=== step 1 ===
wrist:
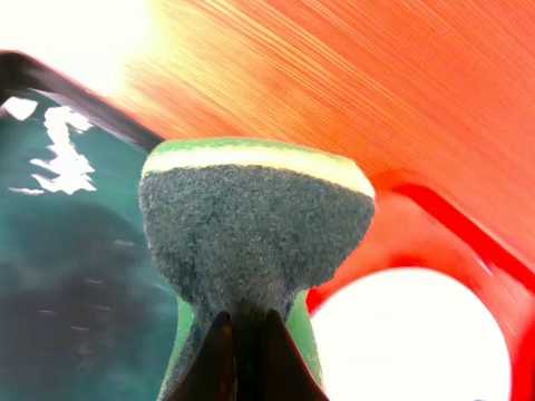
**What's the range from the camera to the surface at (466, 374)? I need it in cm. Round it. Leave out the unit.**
29

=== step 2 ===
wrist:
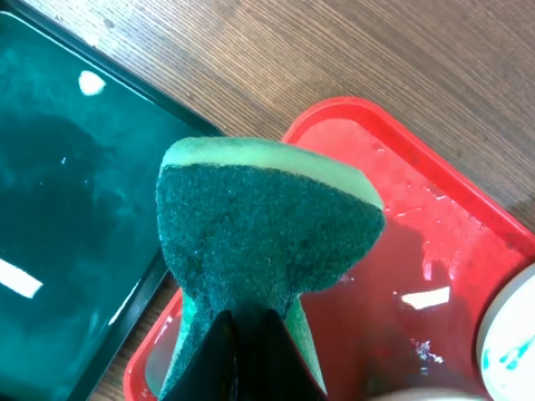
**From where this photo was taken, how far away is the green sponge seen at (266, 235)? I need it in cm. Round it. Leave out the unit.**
9

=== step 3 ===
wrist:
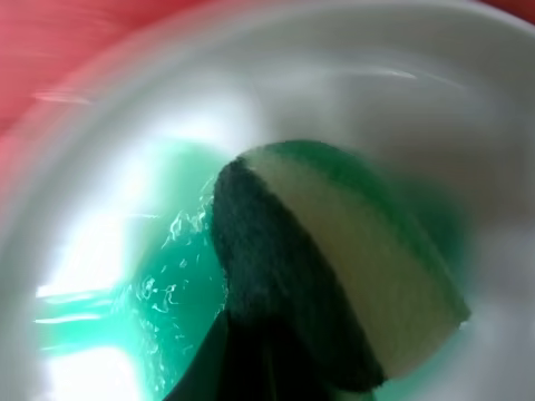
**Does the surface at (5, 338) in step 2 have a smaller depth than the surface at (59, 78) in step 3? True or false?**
false

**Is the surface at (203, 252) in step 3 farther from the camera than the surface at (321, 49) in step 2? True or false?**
false

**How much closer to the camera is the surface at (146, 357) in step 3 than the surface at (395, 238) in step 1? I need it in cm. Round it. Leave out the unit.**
16

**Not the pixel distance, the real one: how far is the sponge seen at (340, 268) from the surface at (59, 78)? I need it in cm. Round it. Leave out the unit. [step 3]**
8

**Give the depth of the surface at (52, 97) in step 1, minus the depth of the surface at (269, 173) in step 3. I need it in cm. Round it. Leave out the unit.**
10

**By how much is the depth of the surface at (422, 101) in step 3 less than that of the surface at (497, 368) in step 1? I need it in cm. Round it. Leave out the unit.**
19

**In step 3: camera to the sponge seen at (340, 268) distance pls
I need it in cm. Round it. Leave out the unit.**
10

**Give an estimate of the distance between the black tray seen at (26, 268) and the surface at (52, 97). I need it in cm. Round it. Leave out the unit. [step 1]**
10

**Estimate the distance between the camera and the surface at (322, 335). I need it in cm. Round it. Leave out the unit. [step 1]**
25

